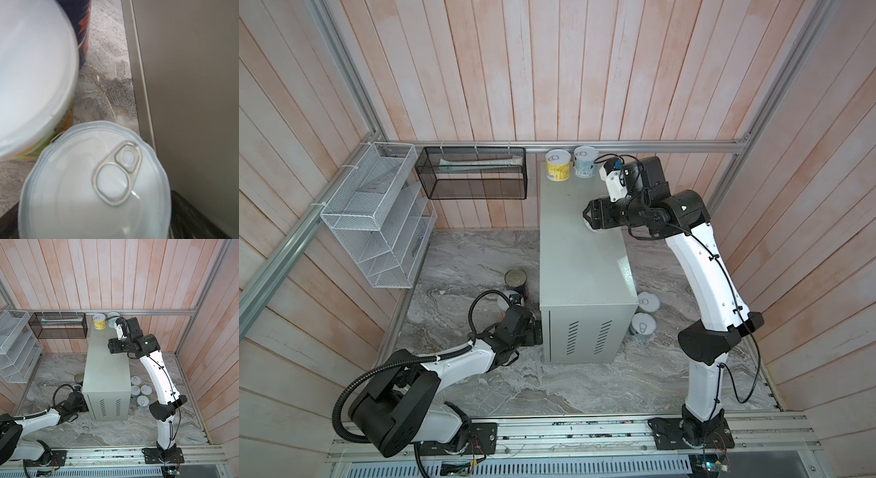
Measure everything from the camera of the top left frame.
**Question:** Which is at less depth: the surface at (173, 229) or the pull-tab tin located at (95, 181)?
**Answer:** pull-tab tin located at (95, 181)

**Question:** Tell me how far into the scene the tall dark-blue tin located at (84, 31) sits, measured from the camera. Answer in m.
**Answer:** 0.102

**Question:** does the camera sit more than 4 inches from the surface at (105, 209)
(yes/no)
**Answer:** No

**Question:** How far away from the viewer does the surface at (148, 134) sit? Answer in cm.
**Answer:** 13.8

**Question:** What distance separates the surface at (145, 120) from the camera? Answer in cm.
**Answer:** 14.2

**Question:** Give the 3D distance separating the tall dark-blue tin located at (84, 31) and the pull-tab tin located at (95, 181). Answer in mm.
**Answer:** 101

